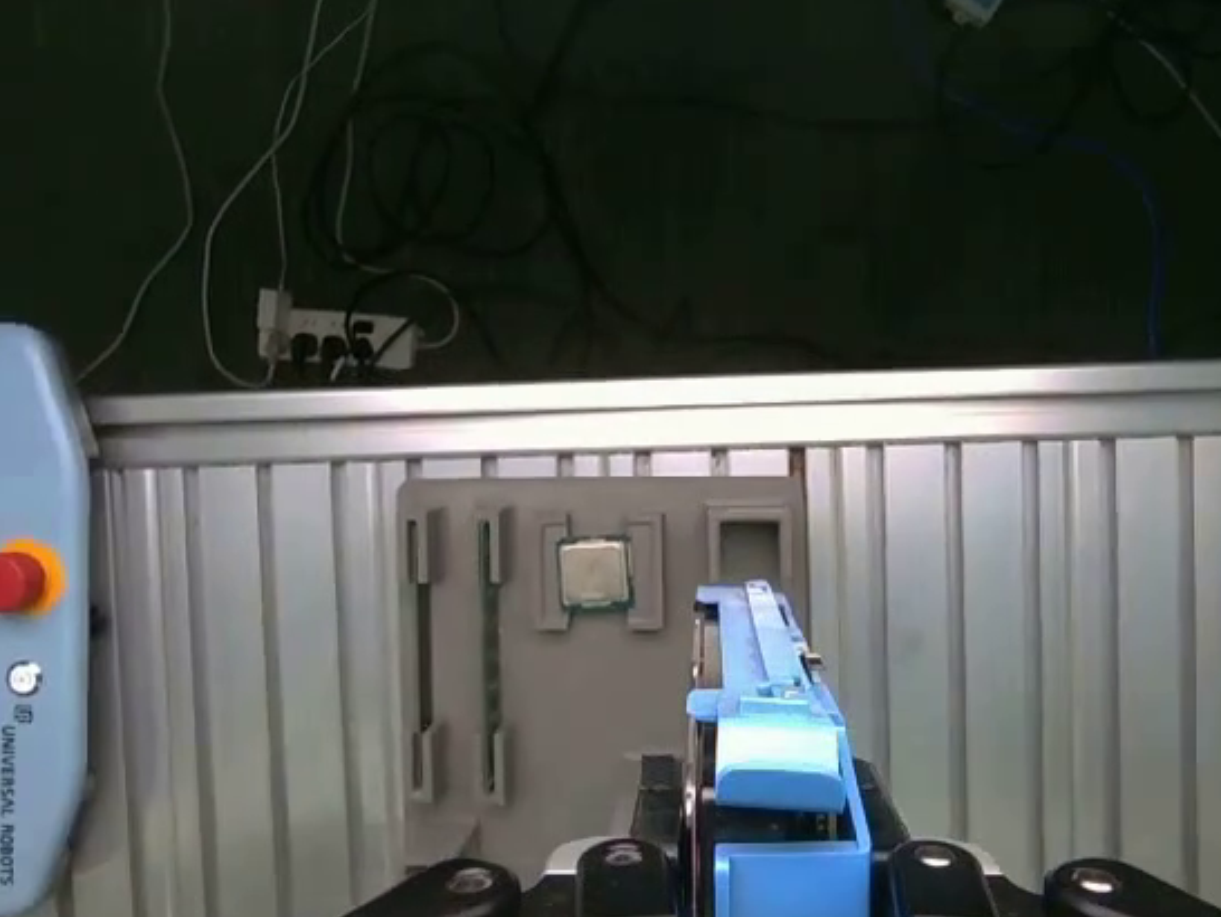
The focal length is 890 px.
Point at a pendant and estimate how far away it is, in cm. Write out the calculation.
Pixel: (32, 645)
Endpoints: (44, 336), (44, 897)
Apparent size = 897 − 336 = 561 px
True size ≈ 28.0 cm
Distance from the camera = focal length × true size / apparent size = 890 × 28.0 / 561 = 44.4 cm
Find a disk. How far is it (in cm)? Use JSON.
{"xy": [759, 667], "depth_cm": 16.1}
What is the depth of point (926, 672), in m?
0.46
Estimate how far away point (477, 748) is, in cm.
43.6
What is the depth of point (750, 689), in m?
0.15
